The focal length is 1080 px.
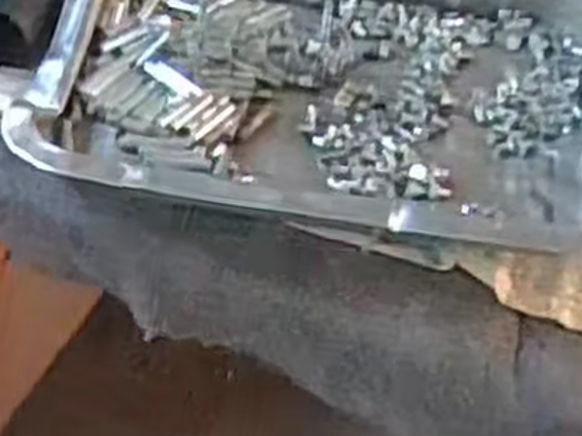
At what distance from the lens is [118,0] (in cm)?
52.4

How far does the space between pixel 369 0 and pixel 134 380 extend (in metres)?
0.500

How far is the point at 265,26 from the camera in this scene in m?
0.517

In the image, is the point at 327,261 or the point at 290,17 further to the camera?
the point at 290,17

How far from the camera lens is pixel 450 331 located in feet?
1.379

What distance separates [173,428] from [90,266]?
502 millimetres

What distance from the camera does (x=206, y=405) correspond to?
37.22 inches

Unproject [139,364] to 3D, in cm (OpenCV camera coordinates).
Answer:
(-13.3, 12.9, 93.7)

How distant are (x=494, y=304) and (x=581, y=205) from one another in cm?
6.0

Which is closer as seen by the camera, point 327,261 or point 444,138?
point 327,261

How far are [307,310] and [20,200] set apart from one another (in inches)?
5.27

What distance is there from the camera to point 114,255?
0.463 m

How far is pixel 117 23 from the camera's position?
1.684 ft

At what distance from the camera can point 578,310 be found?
43.0 cm

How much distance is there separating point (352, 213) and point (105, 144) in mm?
117

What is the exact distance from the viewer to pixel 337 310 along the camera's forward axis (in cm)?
42.6

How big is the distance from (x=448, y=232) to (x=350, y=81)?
11.2 centimetres

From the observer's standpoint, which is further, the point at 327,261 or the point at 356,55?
the point at 356,55

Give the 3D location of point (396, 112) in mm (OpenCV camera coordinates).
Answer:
(47, -46, 493)

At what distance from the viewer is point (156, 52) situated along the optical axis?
495mm

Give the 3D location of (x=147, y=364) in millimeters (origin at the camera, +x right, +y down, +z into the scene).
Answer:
(-126, 129, 937)
